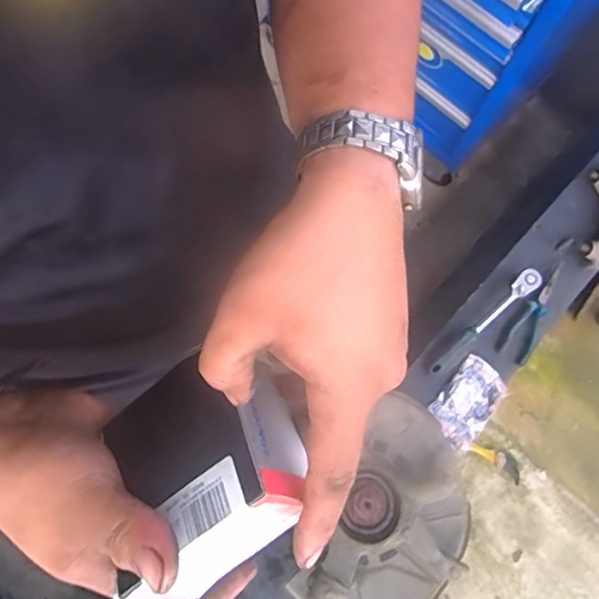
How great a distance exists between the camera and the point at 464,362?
2.932 feet

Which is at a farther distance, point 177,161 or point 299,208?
point 177,161

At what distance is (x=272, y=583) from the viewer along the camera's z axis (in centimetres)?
83.8

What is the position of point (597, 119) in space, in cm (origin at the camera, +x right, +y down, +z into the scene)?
(76.3, -46.7, 127.8)

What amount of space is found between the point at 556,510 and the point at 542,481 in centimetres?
7.1

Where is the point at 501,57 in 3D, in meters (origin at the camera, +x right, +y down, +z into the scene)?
(0.355, -0.428, 0.860)

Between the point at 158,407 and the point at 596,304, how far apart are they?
1.35 metres

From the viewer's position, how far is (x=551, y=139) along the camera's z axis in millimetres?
1405

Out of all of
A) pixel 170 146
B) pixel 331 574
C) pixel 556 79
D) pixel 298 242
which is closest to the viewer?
pixel 298 242

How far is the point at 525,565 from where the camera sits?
4.341 ft

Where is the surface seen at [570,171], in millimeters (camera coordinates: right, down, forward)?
(719, -348, 1346)

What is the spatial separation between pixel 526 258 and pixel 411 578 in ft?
1.75

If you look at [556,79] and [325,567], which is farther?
[556,79]

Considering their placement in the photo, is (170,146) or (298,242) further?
(170,146)

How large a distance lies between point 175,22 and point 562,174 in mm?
1415

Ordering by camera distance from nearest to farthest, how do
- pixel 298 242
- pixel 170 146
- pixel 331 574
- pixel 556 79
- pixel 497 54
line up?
pixel 298 242, pixel 170 146, pixel 331 574, pixel 497 54, pixel 556 79

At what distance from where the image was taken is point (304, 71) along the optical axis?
0.818 feet

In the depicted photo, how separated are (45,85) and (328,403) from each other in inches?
6.50

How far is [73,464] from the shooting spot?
0.829 ft

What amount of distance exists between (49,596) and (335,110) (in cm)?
141.4

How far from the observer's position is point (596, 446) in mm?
1381

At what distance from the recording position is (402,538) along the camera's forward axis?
0.74 meters

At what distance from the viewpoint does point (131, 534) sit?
23.2cm
